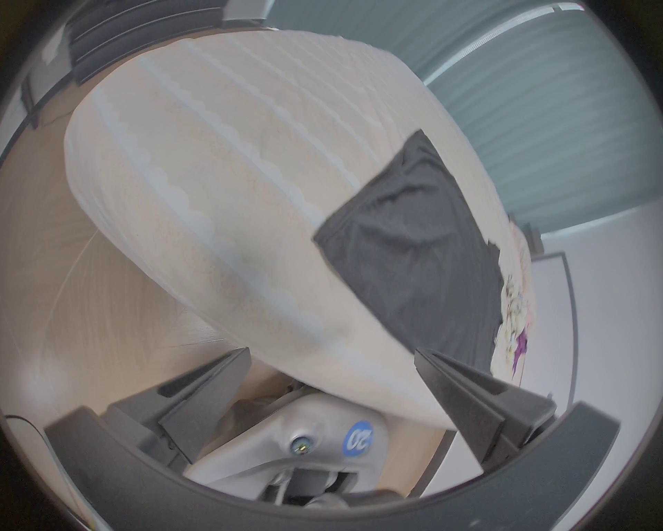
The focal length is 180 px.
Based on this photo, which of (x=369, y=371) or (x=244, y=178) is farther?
(x=369, y=371)

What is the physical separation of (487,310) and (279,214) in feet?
1.75

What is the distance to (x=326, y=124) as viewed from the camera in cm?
19.8

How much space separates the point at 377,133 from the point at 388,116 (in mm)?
102

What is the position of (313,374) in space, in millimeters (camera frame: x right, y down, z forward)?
(-15, 94, 140)

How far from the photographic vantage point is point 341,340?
151mm

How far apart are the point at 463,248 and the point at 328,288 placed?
340 millimetres

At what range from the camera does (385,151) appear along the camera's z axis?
24.8 centimetres

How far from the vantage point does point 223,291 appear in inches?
4.52

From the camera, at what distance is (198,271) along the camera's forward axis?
0.353ft

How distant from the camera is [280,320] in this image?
13.1 centimetres

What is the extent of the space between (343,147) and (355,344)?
0.23 metres

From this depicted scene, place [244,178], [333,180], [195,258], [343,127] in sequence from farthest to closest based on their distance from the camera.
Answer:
[343,127]
[333,180]
[244,178]
[195,258]

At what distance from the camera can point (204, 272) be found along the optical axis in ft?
0.36

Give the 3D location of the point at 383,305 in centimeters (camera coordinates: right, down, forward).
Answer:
(5.4, 4.0, 17.7)

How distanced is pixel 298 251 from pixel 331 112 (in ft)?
0.72

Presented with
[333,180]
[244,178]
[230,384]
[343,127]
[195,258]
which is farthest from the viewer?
[343,127]

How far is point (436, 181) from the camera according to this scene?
313mm

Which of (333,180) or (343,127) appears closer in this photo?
(333,180)

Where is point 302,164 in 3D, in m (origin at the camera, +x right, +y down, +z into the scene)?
(-0.029, -0.103, 0.166)

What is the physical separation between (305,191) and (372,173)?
0.11 meters

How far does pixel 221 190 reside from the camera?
0.12 m
